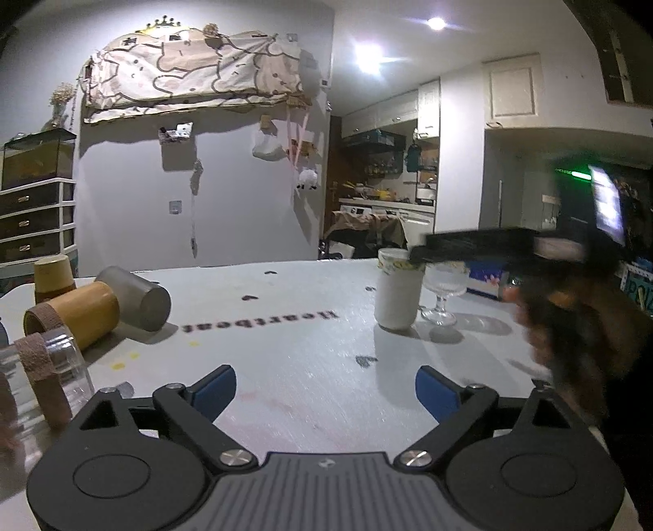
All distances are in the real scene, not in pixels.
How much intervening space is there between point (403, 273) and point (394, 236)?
3.944 ft

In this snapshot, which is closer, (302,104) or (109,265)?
(109,265)

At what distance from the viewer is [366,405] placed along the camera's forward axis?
0.248 m

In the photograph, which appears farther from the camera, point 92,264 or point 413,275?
point 92,264

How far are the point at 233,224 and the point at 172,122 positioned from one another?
0.527 m

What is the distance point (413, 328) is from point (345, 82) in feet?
8.361

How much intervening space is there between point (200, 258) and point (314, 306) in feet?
3.034

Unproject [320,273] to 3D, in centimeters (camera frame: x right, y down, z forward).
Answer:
(-0.9, -5.2, 65.9)

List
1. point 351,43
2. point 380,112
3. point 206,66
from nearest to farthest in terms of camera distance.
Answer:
point 206,66, point 351,43, point 380,112

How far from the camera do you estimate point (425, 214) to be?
218.3 cm

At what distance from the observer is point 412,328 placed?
1.338ft

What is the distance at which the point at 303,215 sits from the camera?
1.342 m

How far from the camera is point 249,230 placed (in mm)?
1269

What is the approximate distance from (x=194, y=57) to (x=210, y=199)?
658 mm

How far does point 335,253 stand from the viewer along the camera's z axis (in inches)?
56.31

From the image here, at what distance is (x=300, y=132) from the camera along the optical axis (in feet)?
3.921

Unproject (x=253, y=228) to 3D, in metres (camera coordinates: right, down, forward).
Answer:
(-0.310, -0.302, 1.272)

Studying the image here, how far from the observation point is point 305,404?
24.7 cm

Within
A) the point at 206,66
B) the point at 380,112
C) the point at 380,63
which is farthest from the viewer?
the point at 380,112

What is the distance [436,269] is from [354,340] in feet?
0.505

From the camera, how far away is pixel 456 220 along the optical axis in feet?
6.225

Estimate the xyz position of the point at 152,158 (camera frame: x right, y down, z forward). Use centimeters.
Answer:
(-70.1, -56.4, 99.5)

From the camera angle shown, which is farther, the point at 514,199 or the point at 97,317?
the point at 514,199
